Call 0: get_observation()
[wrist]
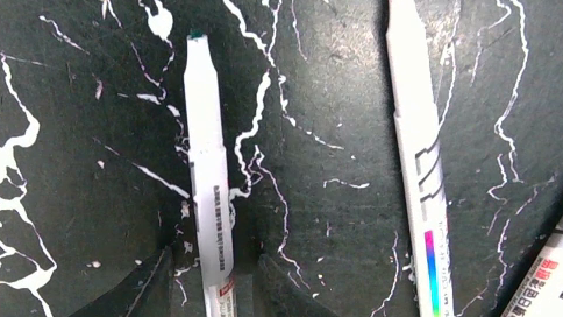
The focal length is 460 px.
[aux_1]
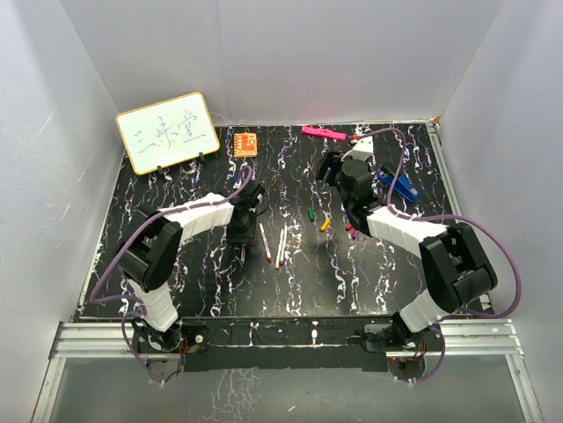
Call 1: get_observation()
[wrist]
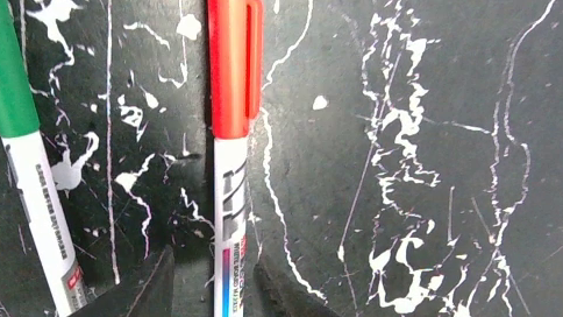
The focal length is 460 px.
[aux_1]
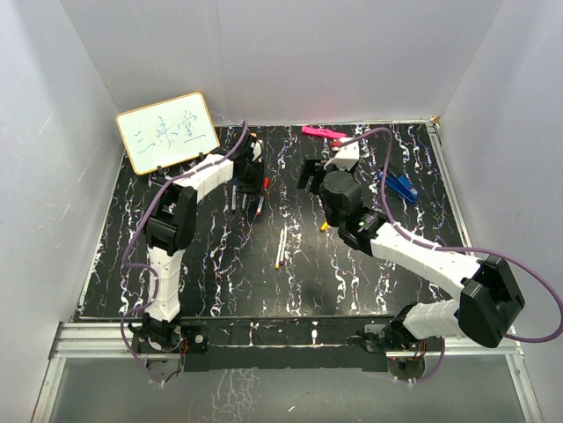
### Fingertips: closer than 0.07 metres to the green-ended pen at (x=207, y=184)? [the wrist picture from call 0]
Yes.

